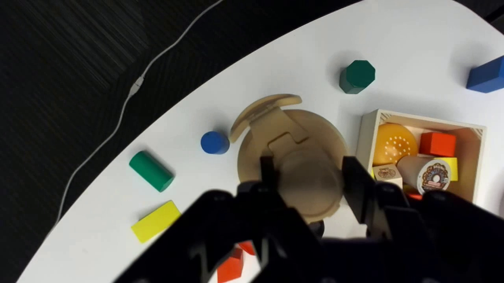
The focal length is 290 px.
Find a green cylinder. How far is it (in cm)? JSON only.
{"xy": [144, 163], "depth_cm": 41.0}
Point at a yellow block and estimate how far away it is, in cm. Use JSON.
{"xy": [151, 225], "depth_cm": 41.7}
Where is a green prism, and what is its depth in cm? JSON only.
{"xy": [357, 75], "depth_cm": 38.3}
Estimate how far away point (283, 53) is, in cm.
42.9
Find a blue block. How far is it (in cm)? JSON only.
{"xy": [485, 81], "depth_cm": 37.9}
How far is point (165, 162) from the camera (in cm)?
43.2
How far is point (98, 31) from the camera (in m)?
1.28
